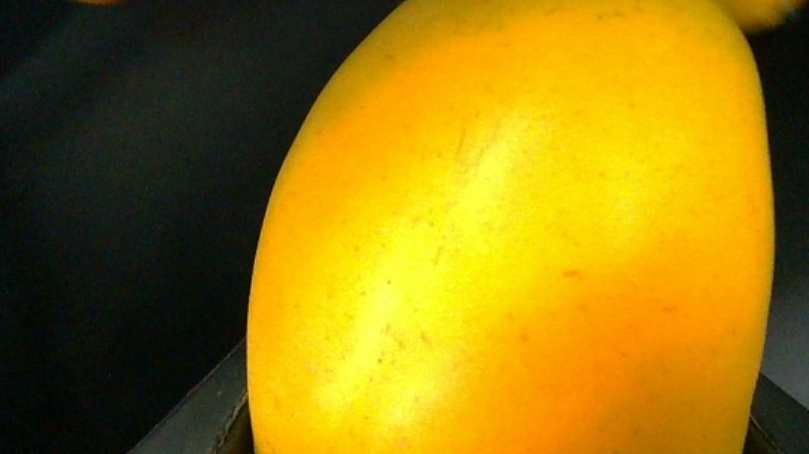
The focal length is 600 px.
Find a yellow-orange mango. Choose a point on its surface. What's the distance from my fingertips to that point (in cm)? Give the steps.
Where the fingertips would meet: at (473, 324), depth ≈ 10.0 cm
Yellow-orange mango: at (516, 258), depth ≈ 5.8 cm
Ahead = object depth - fingertip depth = 5.8 - 10.0 = -4.2 cm
Right of the fingertips ≈ 0.1 cm
Down from the fingertips ≈ -1.6 cm
Distance = sqrt(ahead^2 + right^2 + down^2) = sqrt((-4.2)^2 + 0.1^2 + (-1.6)^2) = 4.5 cm
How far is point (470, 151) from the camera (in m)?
0.060
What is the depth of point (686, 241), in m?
0.060
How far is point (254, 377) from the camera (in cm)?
7.1
